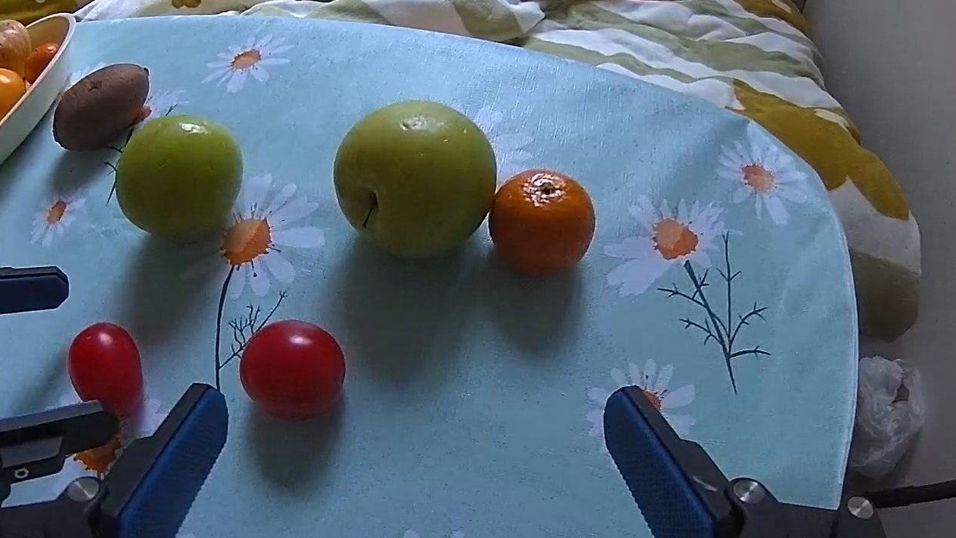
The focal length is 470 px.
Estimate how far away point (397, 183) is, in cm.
13.9
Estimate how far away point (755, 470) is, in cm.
11.9
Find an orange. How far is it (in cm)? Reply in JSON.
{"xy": [542, 221], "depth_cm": 14.3}
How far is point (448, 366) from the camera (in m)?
0.150
